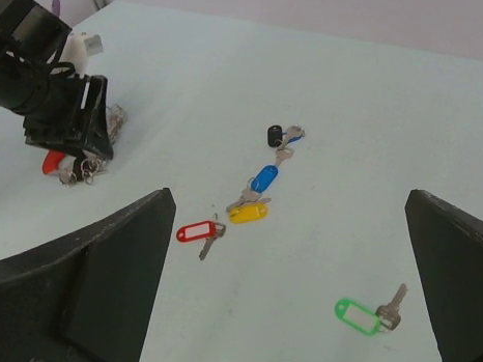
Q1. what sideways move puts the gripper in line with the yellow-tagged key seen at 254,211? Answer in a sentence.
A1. The off-center distance of the yellow-tagged key seen at 254,211 from the gripper centerline is 4.6 centimeters left.

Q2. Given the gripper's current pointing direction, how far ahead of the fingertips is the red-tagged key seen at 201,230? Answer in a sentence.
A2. Moving straight along its axis, the tool tip reaches the level of the red-tagged key seen at 201,230 after 15.5 centimeters.

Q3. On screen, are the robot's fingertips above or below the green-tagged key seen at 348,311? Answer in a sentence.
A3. The robot's fingertips appear above the green-tagged key seen at 348,311 in the frame.

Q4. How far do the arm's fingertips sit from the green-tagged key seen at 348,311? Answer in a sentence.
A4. The gap between the jaw tips and the green-tagged key seen at 348,311 is about 30.9 centimeters.

